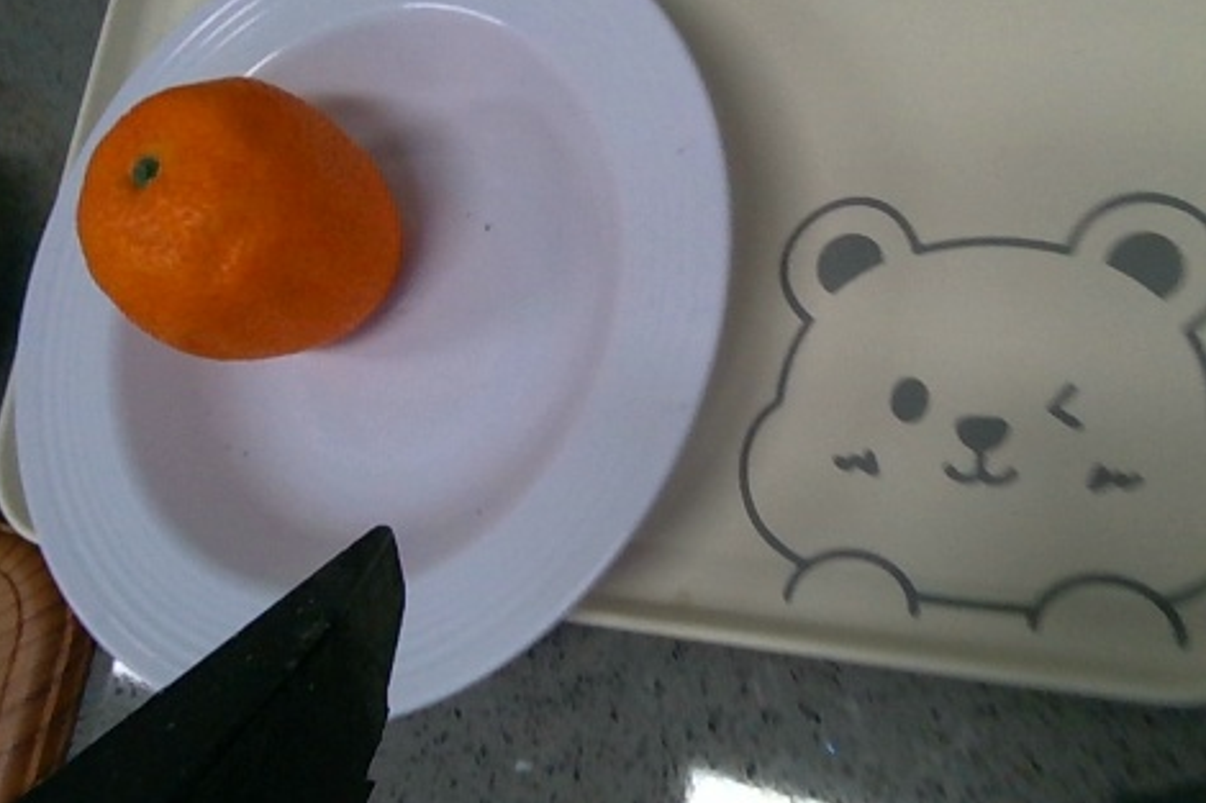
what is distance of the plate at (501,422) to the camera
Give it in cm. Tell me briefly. Roughly 26.8 cm.
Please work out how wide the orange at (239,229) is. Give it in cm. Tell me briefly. Best guess: 7.5 cm.
